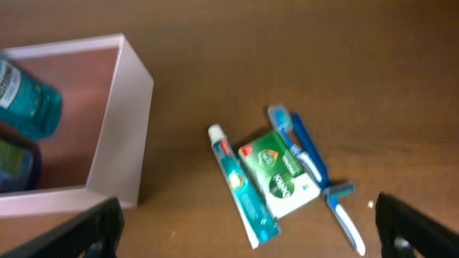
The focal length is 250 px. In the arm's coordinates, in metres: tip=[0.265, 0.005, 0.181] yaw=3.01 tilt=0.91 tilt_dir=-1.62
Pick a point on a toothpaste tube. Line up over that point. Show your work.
Toothpaste tube: at (262, 228)
Going straight down, the gripper lands at: (258, 233)
Gap right in the picture ≈ 0.005 m
Gap up in the picture ≈ 0.005 m
Picture right, in the arm's axes = (cos(yaw), sin(yaw)) = (cos(3.01), sin(3.01)) = (-0.991, 0.131)
Picture up, in the arm's axes = (-sin(yaw), cos(yaw)) = (-0.131, -0.991)
Move = gap right × picture right + gap up × picture up = 0.005 × (-0.991, 0.131) + 0.005 × (-0.131, -0.991) = (-0.006, -0.004) m
New position = tip + move = (0.265, 0.005) + (-0.006, -0.004) = (0.259, 0.001) m
Length of the move = √((-0.006)² + (-0.004)²) = 0.007 m
Lined up already (within 0.02 m)? 0.007 < 0.02, so yes
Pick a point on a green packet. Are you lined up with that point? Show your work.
Green packet: at (288, 187)
Going straight down, the gripper lands at: (258, 233)
Gap right in the picture ≈ 0.034 m
Gap up in the picture ≈ 0.043 m
Picture right, in the arm's axes = (cos(yaw), sin(yaw)) = (cos(3.01), sin(3.01)) = (-0.991, 0.131)
Picture up, in the arm's axes = (-sin(yaw), cos(yaw)) = (-0.131, -0.991)
Move = gap right × picture right + gap up × picture up = 0.034 × (-0.991, 0.131) + 0.043 × (-0.131, -0.991) = (-0.039, -0.038) m
New position = tip + move = (0.265, 0.005) + (-0.039, -0.038) = (0.226, -0.033) m
Length of the move = √((-0.039)² + (-0.038)²) = 0.054 m
Lined up (within 0.02 m)? 0.054 ≥ 0.02, so no
